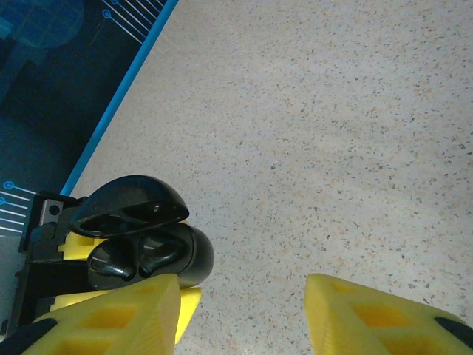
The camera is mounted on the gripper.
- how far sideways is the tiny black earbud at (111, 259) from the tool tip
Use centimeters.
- 4.8 centimeters left
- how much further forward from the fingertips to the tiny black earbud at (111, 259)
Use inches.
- 0.5 inches
